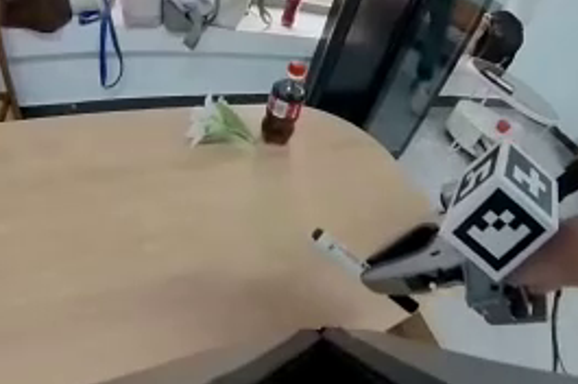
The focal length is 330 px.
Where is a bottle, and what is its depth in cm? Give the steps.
Pixel: (286, 101)
Edges: (272, 142), (299, 61)
Span in the image = √((299 - 272)² + (142 - 61)²) = 85 px
Real span ≈ 15.5 cm
Distance from the camera = focal length × real span / span in the image = 330 × 15.5 / 85 = 60.2 cm
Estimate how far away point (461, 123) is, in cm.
180.1
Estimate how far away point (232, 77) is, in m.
1.27
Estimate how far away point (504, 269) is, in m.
0.23
